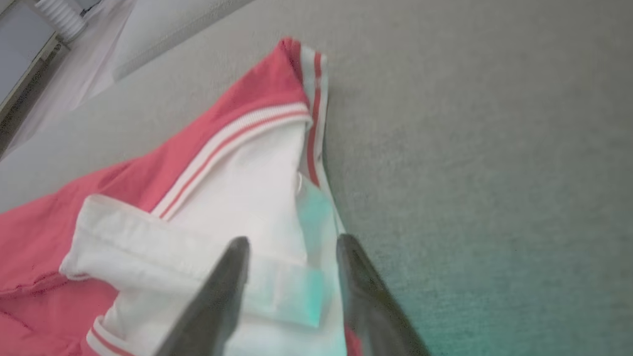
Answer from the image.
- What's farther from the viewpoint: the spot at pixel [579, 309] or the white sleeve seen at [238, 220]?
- the white sleeve seen at [238, 220]
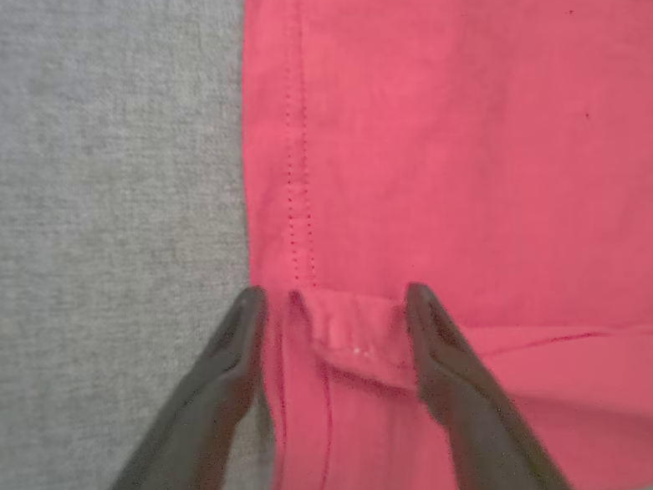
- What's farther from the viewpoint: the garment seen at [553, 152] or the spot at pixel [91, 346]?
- the garment seen at [553, 152]
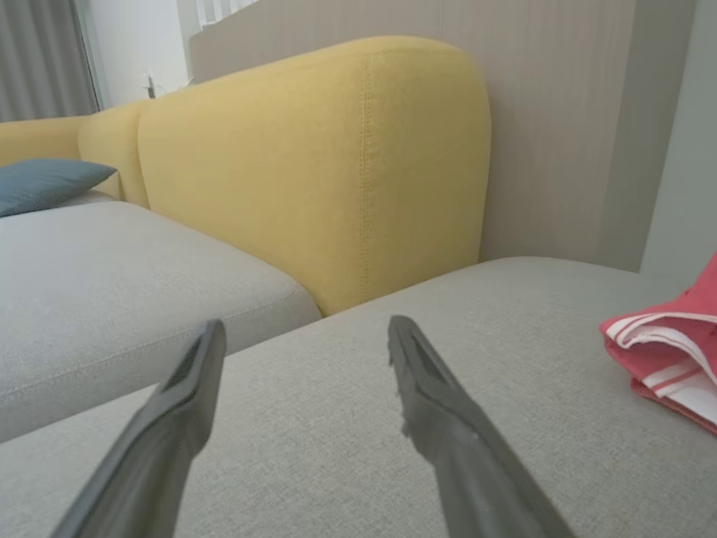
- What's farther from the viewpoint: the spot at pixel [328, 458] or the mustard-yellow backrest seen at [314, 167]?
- the mustard-yellow backrest seen at [314, 167]
